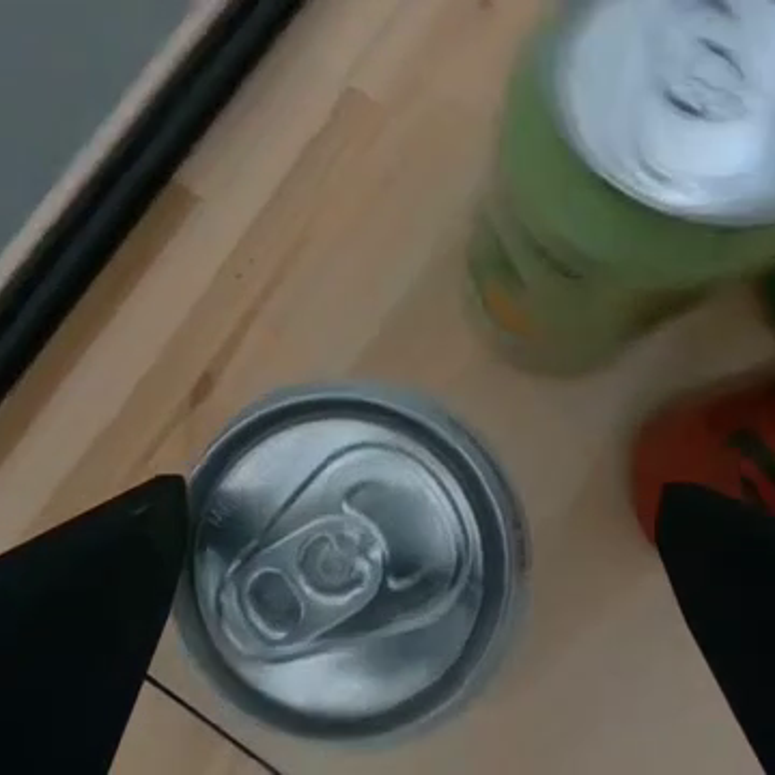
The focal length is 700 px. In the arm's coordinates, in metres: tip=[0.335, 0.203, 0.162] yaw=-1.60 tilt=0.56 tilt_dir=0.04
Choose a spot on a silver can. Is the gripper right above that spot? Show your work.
Silver can: pixel (351, 565)
Where the gripper would land: (431, 515)
Offset right in the image ≈ -0.012 m
Offset up in the image ≈ -0.007 m
Image right, in the arm's axes = (cos(yaw), sin(yaw)) = (cos(-1.60), sin(-1.60)) = (-0.029, -1.000)
Image up, in the arm's axes = (-sin(yaw), cos(yaw)) = (1.000, -0.029)
Move = offset right × image right + offset up × image up = -0.012 × (-0.029, -1.000) + (-0.007) × (1.000, -0.029) = (-0.007, 0.012) m
New position = tip + move = (0.335, 0.203) + (-0.007, 0.012) = (0.328, 0.215) m
Distance to move = √((-0.007)² + 0.012²) = 0.014 m
Lined up (within 0.02 m)? 0.014 < 0.02, so yes
